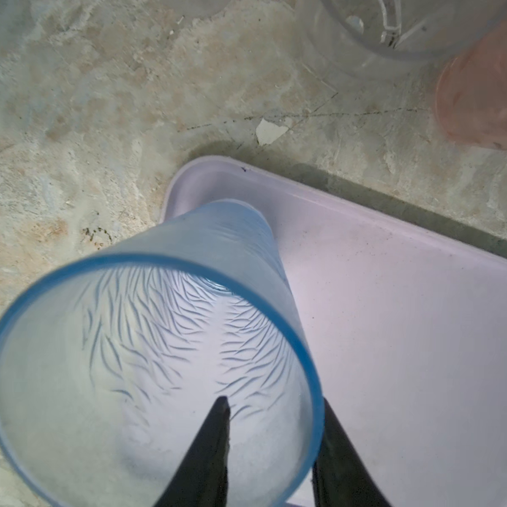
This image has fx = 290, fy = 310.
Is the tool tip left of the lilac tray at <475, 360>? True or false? True
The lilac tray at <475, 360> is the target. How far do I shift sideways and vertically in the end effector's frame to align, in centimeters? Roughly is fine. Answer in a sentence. The alignment correction needed for the lilac tray at <475, 360> in the gripper's own frame is 17 centimeters to the right and 9 centimeters down.
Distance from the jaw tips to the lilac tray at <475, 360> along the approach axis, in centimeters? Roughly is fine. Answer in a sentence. Measured along the approach axis, the fingertips are short of the lilac tray at <475, 360> by 11 centimeters.
